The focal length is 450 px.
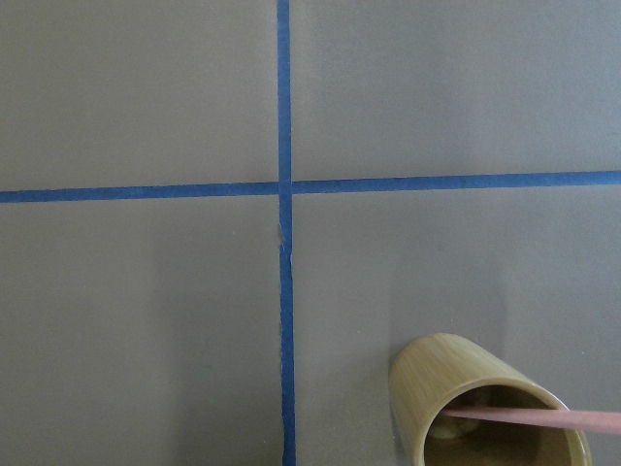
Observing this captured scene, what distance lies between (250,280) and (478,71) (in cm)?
24.2

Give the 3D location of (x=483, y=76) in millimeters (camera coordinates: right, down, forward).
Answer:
(134, -121, 349)

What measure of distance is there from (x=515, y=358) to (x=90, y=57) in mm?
414

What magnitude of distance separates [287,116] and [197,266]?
139mm

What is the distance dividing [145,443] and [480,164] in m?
0.341

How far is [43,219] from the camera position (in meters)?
0.365

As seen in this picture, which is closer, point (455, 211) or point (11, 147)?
point (455, 211)

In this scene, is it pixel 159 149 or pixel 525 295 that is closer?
pixel 525 295

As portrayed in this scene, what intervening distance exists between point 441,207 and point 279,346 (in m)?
0.165

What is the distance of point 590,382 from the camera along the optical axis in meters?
0.334

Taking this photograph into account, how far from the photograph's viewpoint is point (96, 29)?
0.370 m

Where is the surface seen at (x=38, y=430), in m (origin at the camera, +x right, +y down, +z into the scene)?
(-0.219, 0.160, 0.358)

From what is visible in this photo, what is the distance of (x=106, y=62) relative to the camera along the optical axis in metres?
0.368

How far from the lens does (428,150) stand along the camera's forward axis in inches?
13.74

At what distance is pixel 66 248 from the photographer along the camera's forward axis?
1.192ft

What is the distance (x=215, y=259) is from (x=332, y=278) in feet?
0.306

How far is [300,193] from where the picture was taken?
1.161ft

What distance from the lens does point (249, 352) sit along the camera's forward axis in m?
0.351

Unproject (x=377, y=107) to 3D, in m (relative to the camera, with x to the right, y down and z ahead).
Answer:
(0.052, -0.098, 0.353)

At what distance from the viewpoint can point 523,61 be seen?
1.140 ft
